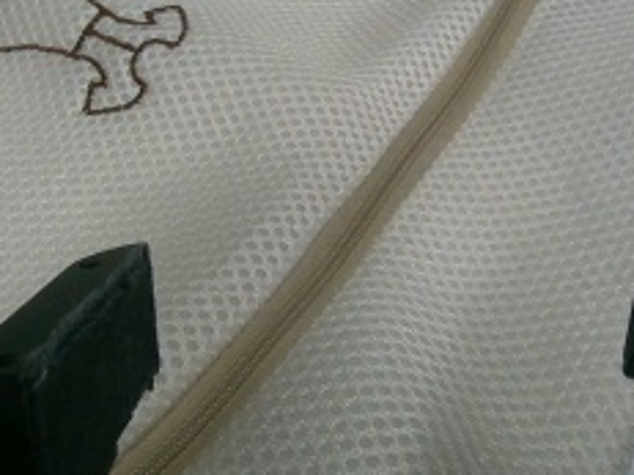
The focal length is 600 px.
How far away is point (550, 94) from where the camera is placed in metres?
0.19

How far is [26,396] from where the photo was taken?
0.216 ft

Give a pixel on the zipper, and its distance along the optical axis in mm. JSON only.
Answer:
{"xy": [363, 226], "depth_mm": 165}

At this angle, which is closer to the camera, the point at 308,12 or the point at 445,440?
the point at 445,440

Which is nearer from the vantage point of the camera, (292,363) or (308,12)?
(292,363)

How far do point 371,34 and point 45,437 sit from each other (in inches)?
6.90

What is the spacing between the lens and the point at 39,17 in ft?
0.64

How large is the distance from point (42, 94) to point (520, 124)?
15.1cm

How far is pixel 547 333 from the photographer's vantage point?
158mm

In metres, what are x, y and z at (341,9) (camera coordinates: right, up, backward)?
(0.009, 0.082, -0.215)

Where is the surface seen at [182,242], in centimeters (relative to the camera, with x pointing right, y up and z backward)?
(-3.7, -0.2, -16.5)

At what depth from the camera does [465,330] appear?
0.16m

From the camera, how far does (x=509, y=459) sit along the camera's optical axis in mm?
140

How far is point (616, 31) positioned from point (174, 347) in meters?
0.18

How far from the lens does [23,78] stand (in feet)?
0.62

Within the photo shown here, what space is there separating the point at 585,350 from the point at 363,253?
0.211ft

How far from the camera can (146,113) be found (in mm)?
185
